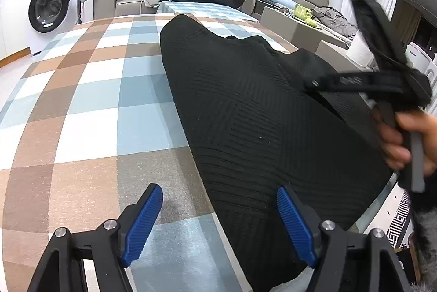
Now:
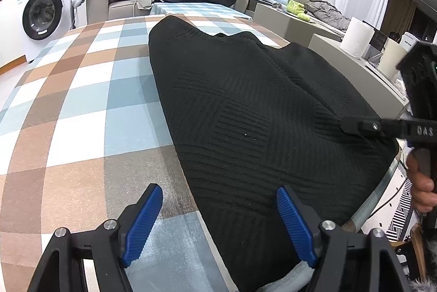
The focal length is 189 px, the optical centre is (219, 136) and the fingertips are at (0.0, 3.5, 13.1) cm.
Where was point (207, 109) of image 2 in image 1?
[222, 112]
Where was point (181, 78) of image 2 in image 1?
[195, 79]
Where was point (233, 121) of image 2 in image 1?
[247, 124]
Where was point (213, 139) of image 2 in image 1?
[228, 141]
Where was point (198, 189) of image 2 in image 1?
[214, 192]
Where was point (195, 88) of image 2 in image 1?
[209, 90]
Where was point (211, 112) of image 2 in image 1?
[226, 115]
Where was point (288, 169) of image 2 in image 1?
[299, 175]
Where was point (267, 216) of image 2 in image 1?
[278, 218]
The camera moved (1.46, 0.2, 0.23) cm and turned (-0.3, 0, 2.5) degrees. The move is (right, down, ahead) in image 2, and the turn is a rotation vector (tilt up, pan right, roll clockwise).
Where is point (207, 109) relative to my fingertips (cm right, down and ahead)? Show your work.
In image 1: (222, 112)
Lens distortion: small
Corrected for the turn = (222, 112) rotated by (0.3, 0, -2.5) degrees = (221, 111)
Parallax in x = 221 − 207 = 14 px
Pixels from centre = 221 − 219 = 2 px
Depth = (focal length × move right − pixels from centre × move ahead) / parallax = (189 × 1.46 − 2 × 0.23) / 14 = (275.94 − 0.46) / 14 = 275.48 / 14 = 19.7 cm
Right of the camera = (x − centre x) × depth / focal length = (207 − 219) × 19.7 / 189 = -1.3 cm
Down from the camera = (y − centre y) × depth / focal length = (109 − 136) × 19.7 / 189 = -2.8 cm
Offset = (right, down, depth) − fingertips = (-1.3, -2.8, 19.7) − (0.0, 3.5, 13.1) = (-1.3, -6.3, 6.6) cm
Would closing now pinch that exact spot? no
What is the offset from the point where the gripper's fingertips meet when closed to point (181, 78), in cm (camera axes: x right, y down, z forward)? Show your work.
In image 1: (195, 79)
Lens distortion: too large to triangulate
Estimated depth ≈ 23.2 cm
Right of the camera ≈ -4.9 cm
Down from the camera ≈ -7.6 cm
Offset = (right, down, depth) − fingertips = (-4.9, -7.6, 23.2) − (0.0, 3.5, 13.1) = (-4.9, -11.1, 10.1) cm
Would closing now pinch that exact spot? no
